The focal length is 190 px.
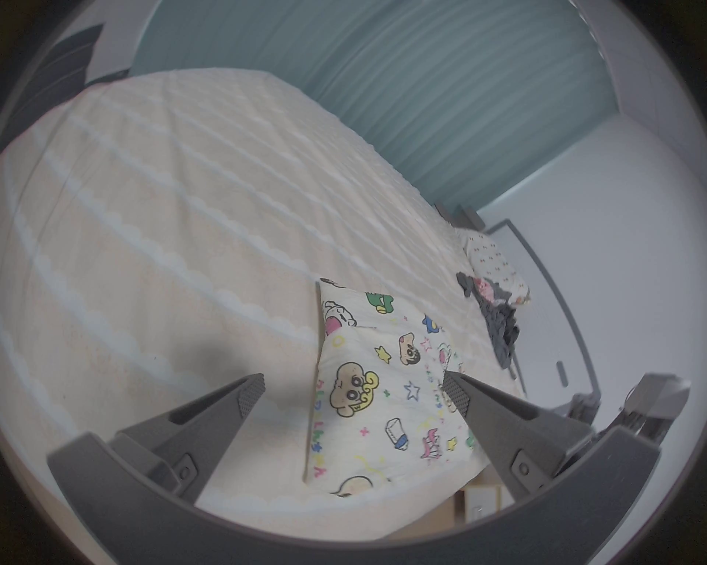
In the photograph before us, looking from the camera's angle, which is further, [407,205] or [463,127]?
[463,127]

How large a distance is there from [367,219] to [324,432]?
0.389 meters

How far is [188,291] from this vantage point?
0.129 meters

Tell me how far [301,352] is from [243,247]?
0.412ft

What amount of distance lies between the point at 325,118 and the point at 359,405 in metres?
1.015

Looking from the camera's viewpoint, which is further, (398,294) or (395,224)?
(395,224)

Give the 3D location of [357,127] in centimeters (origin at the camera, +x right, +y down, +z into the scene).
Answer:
(3.6, -107.8, 110.5)

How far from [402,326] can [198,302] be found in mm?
223

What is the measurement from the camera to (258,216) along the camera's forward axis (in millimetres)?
218

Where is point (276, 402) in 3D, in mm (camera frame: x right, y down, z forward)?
(-62, 99, 136)

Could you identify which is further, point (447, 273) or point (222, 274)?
point (447, 273)

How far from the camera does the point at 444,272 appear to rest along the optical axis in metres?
0.625

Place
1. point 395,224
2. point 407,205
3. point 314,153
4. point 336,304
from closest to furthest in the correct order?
1. point 336,304
2. point 314,153
3. point 395,224
4. point 407,205

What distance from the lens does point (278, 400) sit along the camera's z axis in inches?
5.41

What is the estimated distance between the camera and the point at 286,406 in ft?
0.455

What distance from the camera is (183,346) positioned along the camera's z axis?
0.110 m

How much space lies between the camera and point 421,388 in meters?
0.194

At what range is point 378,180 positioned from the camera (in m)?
0.638

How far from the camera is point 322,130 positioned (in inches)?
22.26

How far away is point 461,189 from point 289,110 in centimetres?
161.4

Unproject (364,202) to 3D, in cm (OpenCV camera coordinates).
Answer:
(3.0, -19.6, 44.4)

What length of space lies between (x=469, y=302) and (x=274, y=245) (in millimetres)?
738

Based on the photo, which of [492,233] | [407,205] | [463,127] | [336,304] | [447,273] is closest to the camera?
[336,304]
